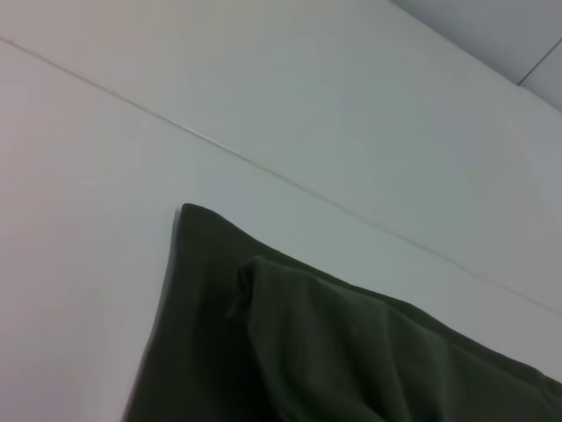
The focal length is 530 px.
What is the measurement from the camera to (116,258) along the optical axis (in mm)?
231

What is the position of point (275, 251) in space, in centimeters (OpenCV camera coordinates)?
(0.0, 2.0, 29.0)

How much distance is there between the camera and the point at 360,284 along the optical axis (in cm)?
31.3

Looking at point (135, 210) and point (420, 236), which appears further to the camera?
point (420, 236)

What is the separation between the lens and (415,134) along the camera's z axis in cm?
52.4

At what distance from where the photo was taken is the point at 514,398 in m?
0.316

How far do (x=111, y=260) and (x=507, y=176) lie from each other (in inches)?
19.19

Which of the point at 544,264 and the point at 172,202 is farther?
the point at 544,264

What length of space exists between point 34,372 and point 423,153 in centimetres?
40.5

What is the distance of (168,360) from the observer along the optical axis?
0.211 m

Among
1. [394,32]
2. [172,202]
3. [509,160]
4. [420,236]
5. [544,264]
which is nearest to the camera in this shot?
[172,202]

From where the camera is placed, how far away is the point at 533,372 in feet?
1.127

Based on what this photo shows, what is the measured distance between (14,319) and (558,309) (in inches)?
15.77

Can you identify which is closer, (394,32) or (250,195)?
(250,195)

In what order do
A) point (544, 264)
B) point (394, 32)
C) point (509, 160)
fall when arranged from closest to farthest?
point (544, 264), point (509, 160), point (394, 32)

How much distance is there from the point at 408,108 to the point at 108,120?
14.30 inches

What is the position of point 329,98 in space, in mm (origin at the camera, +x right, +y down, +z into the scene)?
(48, -102, 471)

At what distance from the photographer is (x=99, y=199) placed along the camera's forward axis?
0.816 ft

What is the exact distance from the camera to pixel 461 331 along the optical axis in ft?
1.102

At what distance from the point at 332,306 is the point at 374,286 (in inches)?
2.13

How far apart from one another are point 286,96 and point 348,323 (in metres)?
0.220

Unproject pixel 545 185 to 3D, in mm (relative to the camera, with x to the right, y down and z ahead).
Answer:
(319, -34, 637)

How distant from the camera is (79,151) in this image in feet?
0.863
